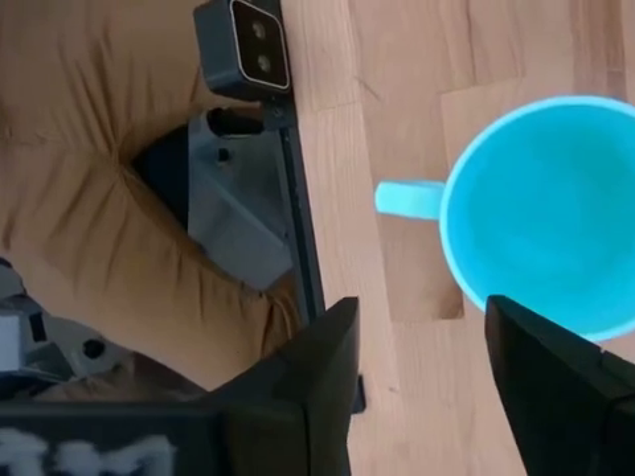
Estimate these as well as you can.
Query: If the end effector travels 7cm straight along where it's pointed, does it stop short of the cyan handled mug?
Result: yes
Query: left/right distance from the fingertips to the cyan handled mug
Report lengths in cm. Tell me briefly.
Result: That's 8.1cm right.
